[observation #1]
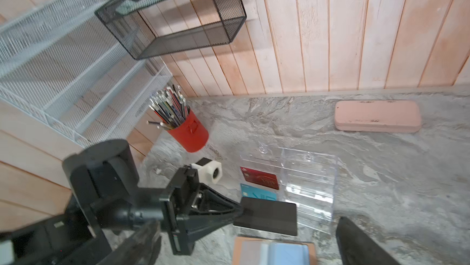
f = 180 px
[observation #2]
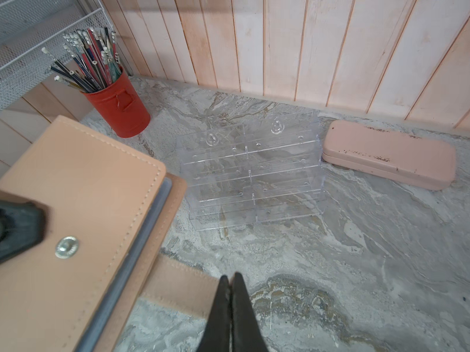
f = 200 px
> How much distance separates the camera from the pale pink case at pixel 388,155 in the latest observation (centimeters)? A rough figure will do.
29
